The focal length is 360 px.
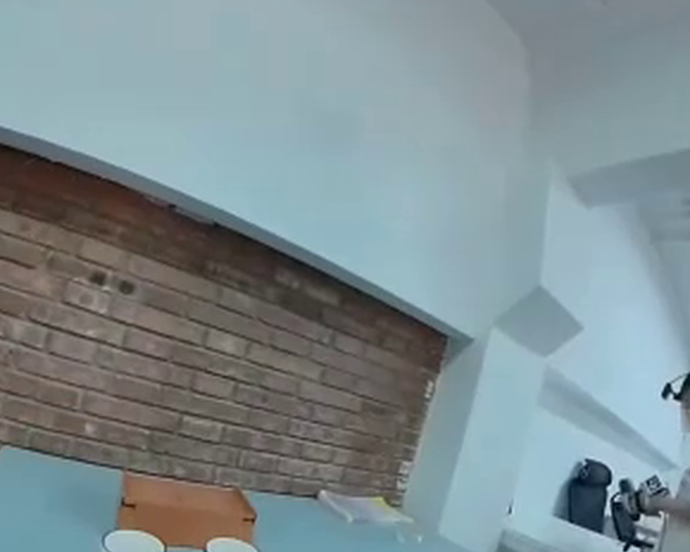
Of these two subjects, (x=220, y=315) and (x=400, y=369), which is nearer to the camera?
(x=220, y=315)

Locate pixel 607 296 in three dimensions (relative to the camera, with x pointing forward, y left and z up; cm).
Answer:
(188.3, -152.4, -3.3)

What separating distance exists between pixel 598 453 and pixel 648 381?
754 mm

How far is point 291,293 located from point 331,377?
275mm

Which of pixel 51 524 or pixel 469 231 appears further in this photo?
pixel 469 231

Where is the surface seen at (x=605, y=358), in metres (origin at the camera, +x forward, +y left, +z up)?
(1.797, -1.503, -0.382)

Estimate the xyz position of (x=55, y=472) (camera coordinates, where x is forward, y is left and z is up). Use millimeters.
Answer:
(543, 614, -367)

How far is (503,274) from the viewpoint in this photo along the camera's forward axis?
1.23 meters

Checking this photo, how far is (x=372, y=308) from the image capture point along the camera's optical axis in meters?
1.16

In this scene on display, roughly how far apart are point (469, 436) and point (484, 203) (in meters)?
0.83

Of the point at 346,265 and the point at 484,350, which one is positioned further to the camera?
the point at 484,350

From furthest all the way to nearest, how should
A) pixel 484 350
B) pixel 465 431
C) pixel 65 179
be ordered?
pixel 484 350, pixel 465 431, pixel 65 179

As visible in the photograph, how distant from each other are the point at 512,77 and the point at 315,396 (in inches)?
66.04

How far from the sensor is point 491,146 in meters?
1.40

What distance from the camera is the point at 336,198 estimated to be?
0.98 metres

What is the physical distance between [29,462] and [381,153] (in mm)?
1193

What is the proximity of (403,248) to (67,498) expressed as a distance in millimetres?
1022

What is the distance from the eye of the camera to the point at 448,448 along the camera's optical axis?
107.9cm

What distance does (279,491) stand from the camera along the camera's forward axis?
884mm

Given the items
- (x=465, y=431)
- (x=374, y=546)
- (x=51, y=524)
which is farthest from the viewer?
(x=465, y=431)

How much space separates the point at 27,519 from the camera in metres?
0.34

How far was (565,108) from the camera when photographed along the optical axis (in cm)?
152.0

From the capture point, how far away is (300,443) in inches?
37.29
